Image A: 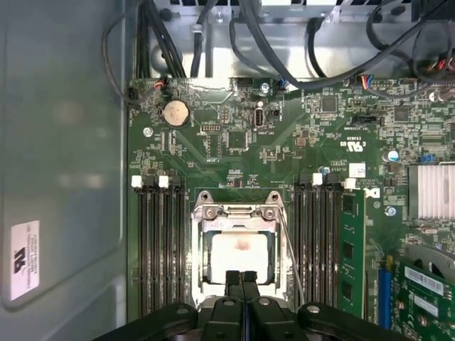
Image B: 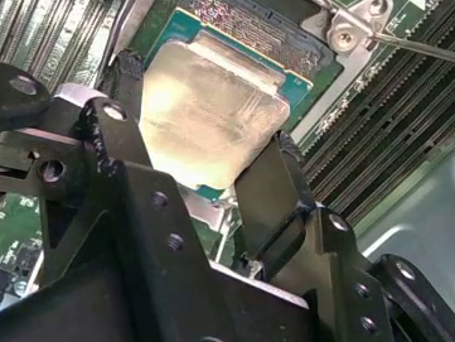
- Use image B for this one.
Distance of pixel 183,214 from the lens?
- 8.6 cm
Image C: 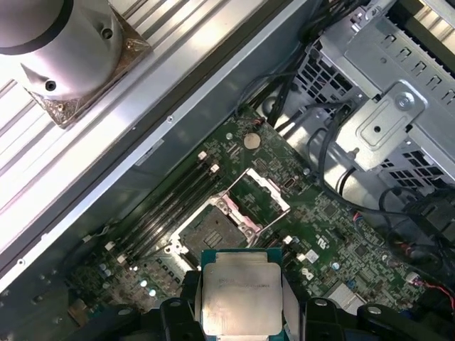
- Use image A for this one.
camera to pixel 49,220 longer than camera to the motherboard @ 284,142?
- no
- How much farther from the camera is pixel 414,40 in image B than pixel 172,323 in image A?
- 6.8 cm
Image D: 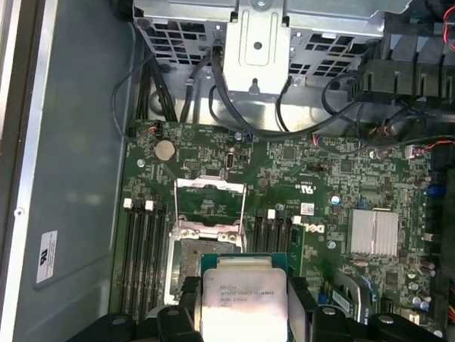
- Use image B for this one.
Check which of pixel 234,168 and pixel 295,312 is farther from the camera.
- pixel 234,168
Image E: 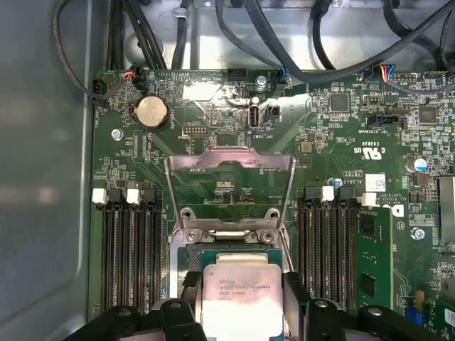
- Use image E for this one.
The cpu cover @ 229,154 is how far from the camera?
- 18.3 cm
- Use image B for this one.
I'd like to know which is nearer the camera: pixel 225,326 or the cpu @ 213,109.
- pixel 225,326
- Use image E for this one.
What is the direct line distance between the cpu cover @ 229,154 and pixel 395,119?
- 10.6 cm
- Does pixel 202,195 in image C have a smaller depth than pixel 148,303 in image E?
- no
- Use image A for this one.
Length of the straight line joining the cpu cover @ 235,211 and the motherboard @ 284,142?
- 6.8 cm
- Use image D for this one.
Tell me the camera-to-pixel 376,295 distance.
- 28.8 cm
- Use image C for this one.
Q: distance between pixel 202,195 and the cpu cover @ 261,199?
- 6.9 cm
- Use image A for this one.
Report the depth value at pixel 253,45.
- 24.1 cm
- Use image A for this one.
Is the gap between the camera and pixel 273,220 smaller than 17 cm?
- no
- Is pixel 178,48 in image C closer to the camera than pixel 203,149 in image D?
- no
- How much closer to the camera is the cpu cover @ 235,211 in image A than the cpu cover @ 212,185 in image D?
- 7.7 cm
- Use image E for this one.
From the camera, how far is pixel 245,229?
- 17.6 cm
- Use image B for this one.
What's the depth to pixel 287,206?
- 13.3 cm
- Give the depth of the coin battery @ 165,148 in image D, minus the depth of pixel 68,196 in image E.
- 13.4 cm
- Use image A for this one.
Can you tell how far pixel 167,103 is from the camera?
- 22.3 cm
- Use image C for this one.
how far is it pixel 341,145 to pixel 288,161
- 8.7 cm
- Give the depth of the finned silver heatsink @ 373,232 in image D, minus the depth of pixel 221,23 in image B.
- 13.0 cm
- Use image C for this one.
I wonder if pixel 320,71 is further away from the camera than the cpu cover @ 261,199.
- no
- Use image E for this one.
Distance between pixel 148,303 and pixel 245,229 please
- 7.6 cm
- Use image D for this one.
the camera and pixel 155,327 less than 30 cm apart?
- yes
